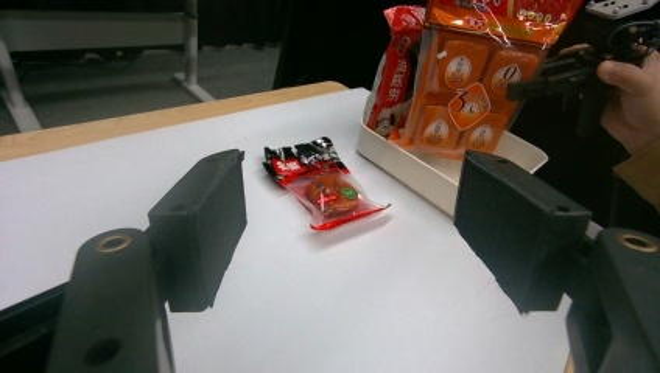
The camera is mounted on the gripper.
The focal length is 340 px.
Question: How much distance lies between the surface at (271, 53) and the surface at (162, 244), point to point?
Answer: 275.4 centimetres

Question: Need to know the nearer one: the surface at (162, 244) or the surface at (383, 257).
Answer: the surface at (162, 244)

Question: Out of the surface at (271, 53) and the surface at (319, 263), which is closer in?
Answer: the surface at (319, 263)

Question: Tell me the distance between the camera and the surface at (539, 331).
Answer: 33.9 centimetres

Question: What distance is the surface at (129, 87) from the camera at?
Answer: 173.2 centimetres

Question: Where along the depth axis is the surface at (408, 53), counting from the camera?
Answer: 42.9 centimetres

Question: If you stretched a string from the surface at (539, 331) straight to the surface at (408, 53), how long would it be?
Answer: 34.7 centimetres

